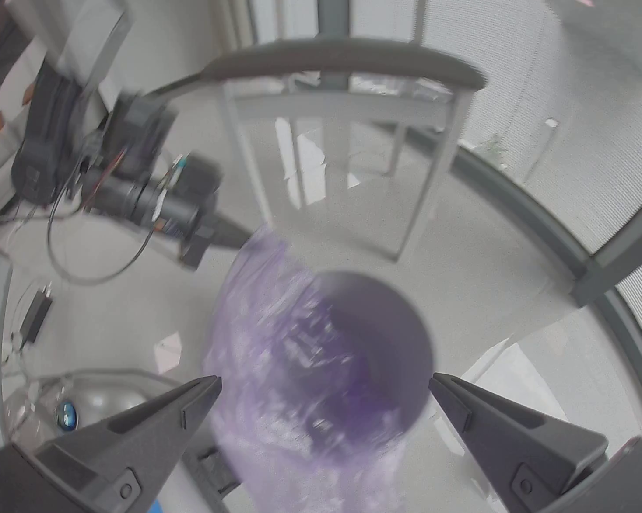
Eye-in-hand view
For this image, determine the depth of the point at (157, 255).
about 61.3 cm
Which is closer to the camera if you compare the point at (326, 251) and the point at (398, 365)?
the point at (398, 365)
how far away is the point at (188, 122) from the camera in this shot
about 122.8 cm
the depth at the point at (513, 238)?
about 59.1 cm
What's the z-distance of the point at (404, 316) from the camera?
about 26.3 cm
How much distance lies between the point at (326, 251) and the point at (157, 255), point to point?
about 52.2 cm
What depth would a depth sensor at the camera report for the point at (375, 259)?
about 57.3 cm
